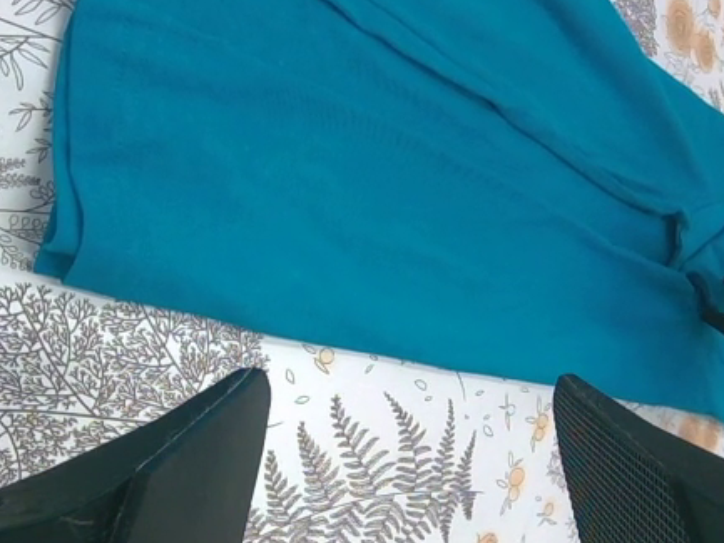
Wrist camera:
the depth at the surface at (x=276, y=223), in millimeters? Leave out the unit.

261

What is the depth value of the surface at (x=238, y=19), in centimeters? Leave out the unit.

25.0

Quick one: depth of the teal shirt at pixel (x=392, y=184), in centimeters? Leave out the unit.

29.7

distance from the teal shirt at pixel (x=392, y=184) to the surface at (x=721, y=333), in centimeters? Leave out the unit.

34.0

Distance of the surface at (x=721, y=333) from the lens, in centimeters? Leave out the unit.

48.8

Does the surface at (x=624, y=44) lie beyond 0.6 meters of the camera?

no

